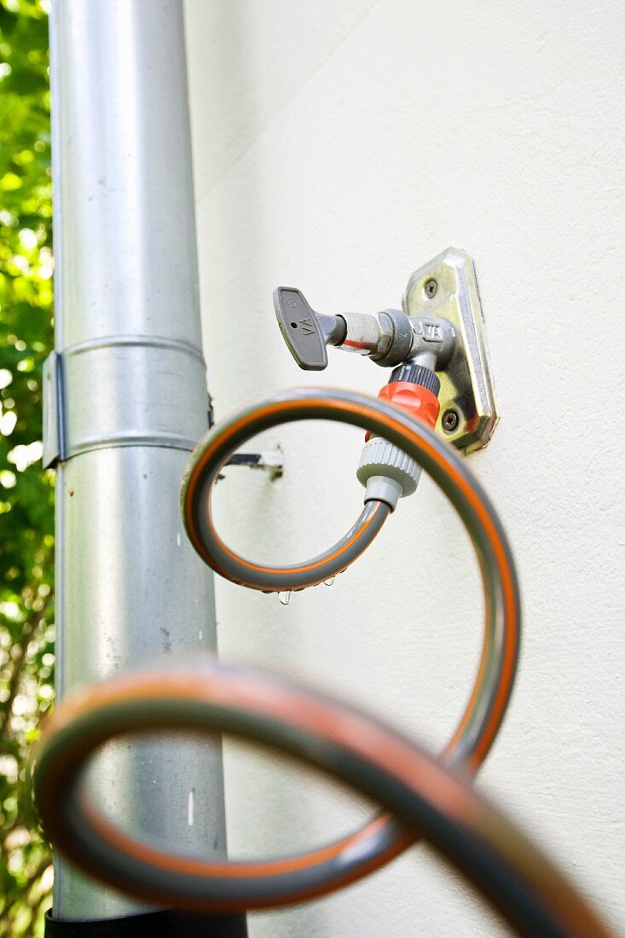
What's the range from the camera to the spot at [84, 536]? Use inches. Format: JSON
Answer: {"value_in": 36.5}
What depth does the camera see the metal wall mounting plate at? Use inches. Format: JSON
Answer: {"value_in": 32.1}
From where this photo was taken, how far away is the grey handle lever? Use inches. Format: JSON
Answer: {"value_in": 28.3}
